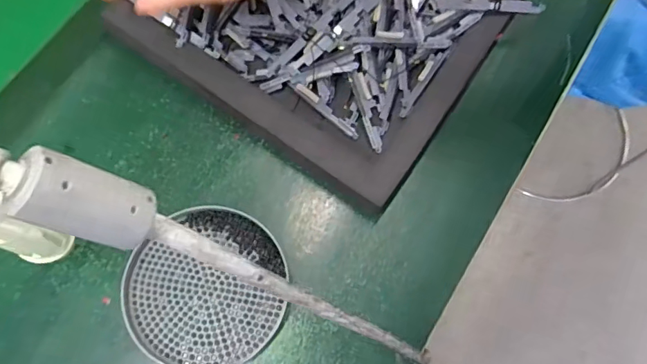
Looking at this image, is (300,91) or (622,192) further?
(622,192)

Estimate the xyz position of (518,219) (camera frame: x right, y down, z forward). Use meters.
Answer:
(0.444, 0.086, 1.104)

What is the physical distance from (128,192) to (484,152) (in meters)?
0.326

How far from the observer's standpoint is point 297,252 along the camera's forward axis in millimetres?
363

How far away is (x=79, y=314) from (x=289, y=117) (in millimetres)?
212

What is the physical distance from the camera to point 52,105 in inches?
15.24

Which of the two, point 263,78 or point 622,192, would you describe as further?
point 622,192

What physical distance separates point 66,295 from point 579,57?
46.0cm

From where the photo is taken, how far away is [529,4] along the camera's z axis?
0.406 m

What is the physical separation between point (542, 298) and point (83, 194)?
1.123 meters

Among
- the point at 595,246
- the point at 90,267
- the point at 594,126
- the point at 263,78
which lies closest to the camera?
the point at 90,267

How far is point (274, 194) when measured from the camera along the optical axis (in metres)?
0.371

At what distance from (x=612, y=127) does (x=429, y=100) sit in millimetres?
941

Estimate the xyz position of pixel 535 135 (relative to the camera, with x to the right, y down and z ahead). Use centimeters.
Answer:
(17.5, -3.9, 40.4)

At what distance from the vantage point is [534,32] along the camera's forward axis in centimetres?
42.4

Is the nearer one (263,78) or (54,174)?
(54,174)

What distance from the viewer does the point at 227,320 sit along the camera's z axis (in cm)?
33.7

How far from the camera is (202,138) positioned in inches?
15.28

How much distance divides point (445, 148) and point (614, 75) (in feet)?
1.288

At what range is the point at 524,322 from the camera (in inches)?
43.26

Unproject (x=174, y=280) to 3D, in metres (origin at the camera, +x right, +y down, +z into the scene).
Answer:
(-0.108, 0.071, 0.345)

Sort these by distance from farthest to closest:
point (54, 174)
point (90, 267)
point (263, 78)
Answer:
point (263, 78)
point (90, 267)
point (54, 174)

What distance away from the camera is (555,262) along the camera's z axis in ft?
3.496
